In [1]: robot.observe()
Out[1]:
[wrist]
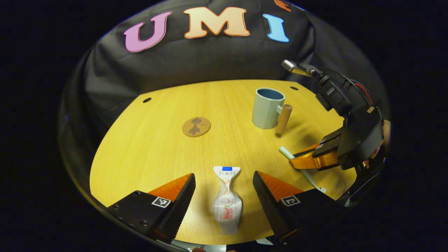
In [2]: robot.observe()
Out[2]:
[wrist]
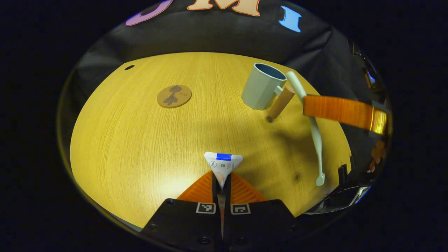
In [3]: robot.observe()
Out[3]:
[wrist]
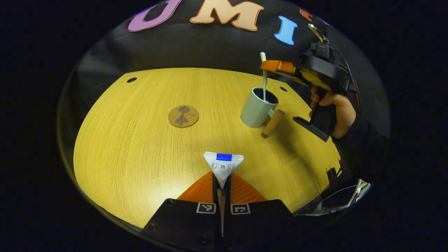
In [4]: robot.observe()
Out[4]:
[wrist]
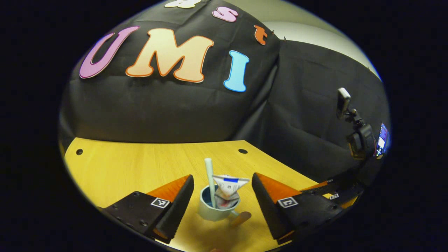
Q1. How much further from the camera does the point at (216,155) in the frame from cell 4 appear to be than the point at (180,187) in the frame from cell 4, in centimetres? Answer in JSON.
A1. {"value_cm": 42.9}

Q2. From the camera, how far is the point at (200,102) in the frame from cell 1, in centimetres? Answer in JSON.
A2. {"value_cm": 43.1}

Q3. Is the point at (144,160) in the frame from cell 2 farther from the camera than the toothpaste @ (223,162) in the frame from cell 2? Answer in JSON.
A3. {"value": true}

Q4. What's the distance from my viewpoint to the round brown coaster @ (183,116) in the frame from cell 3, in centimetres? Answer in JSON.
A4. {"value_cm": 28.8}

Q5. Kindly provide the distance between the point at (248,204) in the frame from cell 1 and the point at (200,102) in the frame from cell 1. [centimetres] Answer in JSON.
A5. {"value_cm": 41.2}

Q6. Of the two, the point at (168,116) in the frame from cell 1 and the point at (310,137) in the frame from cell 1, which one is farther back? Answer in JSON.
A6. {"value": "point at (168,116) in the frame from cell 1"}

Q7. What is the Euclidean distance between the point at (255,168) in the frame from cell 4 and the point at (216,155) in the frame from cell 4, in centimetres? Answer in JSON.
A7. {"value_cm": 20.2}

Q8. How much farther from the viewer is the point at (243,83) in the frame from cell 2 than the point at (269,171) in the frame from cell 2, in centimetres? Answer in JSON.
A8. {"value_cm": 14.7}

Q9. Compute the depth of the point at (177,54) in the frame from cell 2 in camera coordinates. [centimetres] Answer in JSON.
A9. {"value_cm": 41.1}

